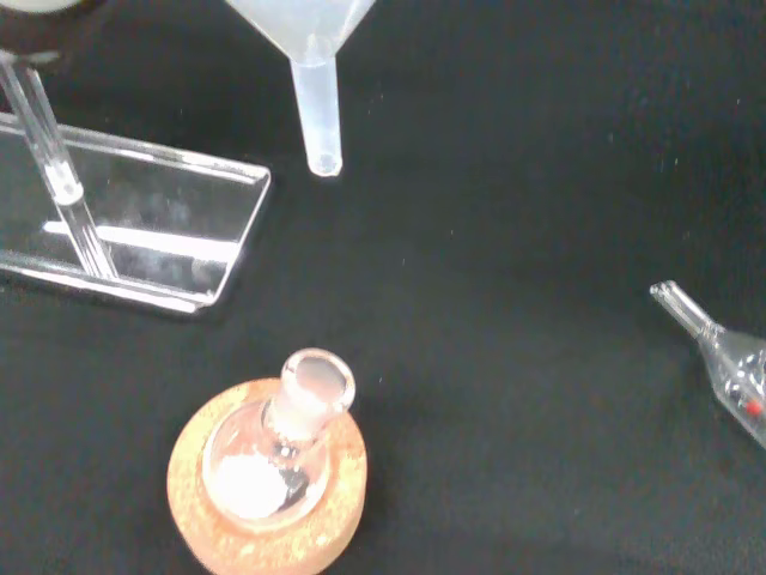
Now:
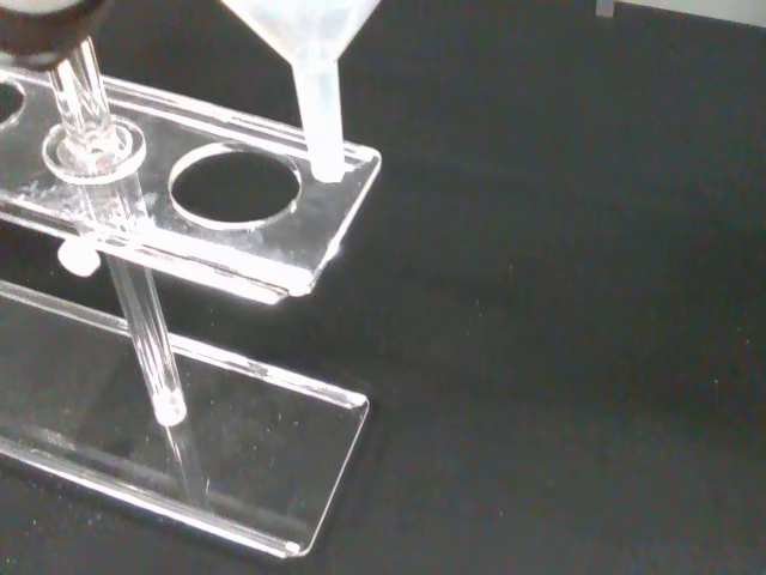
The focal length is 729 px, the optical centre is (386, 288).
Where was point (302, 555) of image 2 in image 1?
[207, 304]
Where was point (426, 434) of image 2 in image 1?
[329, 200]
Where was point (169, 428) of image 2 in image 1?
[65, 206]
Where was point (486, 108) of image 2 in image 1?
out of view
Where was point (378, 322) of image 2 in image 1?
[278, 108]
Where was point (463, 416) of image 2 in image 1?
[365, 183]
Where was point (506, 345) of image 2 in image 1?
[408, 121]
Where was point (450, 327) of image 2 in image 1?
[352, 108]
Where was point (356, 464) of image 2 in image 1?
[259, 228]
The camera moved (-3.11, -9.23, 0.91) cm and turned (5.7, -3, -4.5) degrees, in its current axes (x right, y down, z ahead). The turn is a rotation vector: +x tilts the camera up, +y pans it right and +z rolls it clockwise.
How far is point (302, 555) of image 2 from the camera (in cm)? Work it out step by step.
Same point in image 1: (207, 304)
Lens distortion: small
Corrected for the turn = (207, 304) rotated by (-5.7, 3, 4.5) degrees = (242, 364)
Disparity in y = 364 - 555 = -191 px
Pixels from centre = 364 - 288 = 76 px
Depth = (focal length · move down - pixels from centre · move ahead) / disparity = (729 · (-9.23) - 76 · 0.91) / (-191) = (-6728.67 - 69.16) / (-191) = -6797.83 / (-191) = 35.6 cm
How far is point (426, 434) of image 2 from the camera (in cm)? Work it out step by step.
Same point in image 1: (329, 200)
Lens distortion: small
Corrected for the turn = (329, 200) rotated by (-5.7, 3, 4.5) degrees = (372, 270)
Disparity in y = 270 - 434 = -164 px
Pixels from centre = 270 - 288 = -18 px
Depth = (focal length · move down - pixels from centre · move ahead) / disparity = (729 · (-9.23) - (-18) · 0.91) / (-164) = (-6728.67 - (-16.38)) / (-164) = -6712.29 / (-164) = 40.9 cm
